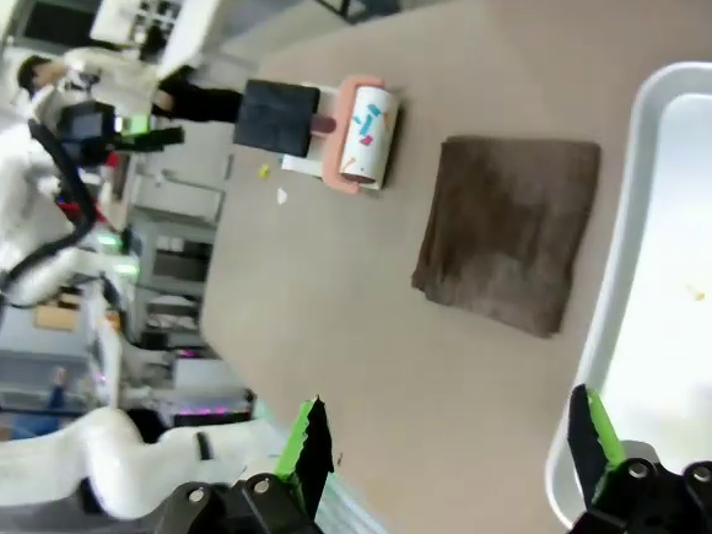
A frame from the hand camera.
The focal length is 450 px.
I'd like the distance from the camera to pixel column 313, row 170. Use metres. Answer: I'd estimate 0.491 m.
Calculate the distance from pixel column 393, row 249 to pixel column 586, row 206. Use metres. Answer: Close to 0.218 m.
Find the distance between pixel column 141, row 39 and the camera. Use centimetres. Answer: The camera is 395.5 cm from pixel column 141, row 39.
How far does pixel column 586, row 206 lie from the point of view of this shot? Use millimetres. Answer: I'd estimate 316 mm.
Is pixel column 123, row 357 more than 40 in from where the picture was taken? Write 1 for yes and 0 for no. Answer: 1
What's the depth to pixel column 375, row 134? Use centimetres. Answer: Maybe 47.0 cm.
